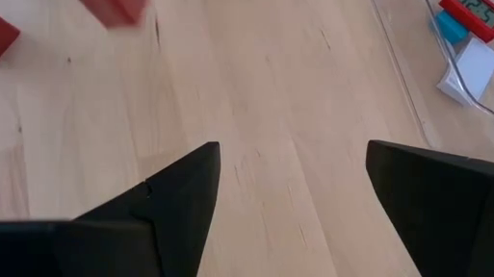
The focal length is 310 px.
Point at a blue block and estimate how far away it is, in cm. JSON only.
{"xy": [455, 32], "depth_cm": 32.2}
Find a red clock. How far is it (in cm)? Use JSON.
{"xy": [482, 16], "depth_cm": 30.8}
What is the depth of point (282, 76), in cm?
31.4
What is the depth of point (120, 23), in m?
0.211
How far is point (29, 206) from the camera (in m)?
0.267
